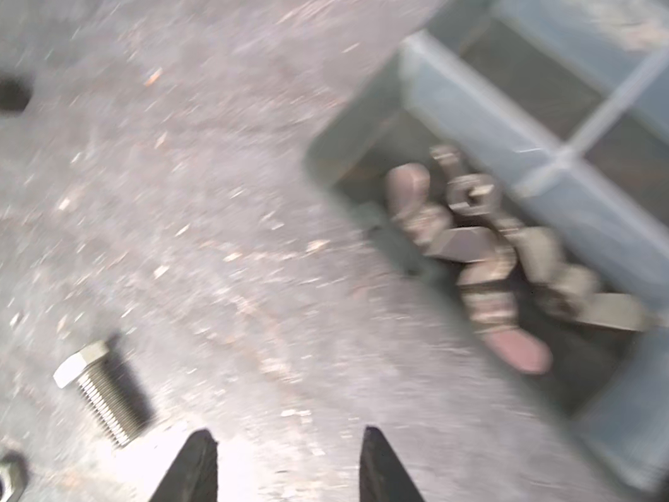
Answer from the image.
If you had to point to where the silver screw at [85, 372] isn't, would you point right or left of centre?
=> Right
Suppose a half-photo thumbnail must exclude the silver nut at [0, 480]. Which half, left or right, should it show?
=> Right
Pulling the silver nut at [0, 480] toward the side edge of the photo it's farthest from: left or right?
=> Right
